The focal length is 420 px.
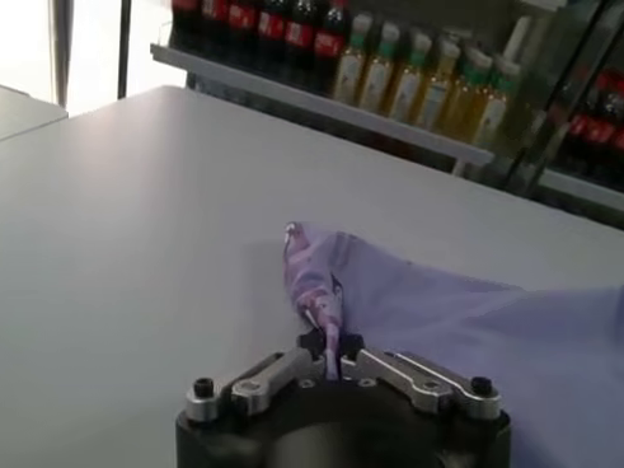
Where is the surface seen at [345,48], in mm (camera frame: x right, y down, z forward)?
(78, -439, 1004)

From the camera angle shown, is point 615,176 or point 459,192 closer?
point 459,192

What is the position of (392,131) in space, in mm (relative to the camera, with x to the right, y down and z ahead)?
(198, -253, 1050)

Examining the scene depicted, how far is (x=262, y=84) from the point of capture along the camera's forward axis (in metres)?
1.03

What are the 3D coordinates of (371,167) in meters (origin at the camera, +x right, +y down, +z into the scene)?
(0.070, -0.078, 0.498)

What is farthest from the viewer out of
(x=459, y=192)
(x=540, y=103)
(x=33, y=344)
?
(x=540, y=103)

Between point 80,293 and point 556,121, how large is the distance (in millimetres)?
958

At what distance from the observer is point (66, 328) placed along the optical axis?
0.657 ft

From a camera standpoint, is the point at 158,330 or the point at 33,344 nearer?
the point at 33,344

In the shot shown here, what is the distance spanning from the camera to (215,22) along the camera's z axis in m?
1.00

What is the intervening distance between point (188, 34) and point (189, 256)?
3.083 feet

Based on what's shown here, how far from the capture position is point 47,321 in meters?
0.20

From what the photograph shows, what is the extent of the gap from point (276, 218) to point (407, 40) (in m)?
0.85

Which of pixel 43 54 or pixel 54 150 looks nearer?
pixel 54 150

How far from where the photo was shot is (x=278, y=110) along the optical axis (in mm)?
1288

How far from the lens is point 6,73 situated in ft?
5.99

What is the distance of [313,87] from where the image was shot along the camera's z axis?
1.05m

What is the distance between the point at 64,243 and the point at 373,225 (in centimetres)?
24.4

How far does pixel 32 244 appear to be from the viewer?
24.1 centimetres

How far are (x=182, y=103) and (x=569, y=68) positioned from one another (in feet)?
2.55

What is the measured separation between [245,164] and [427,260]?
0.19m

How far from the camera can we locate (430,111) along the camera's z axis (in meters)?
1.03

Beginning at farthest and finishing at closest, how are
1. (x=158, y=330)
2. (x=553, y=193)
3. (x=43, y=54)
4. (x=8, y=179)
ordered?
(x=43, y=54) > (x=553, y=193) > (x=8, y=179) > (x=158, y=330)
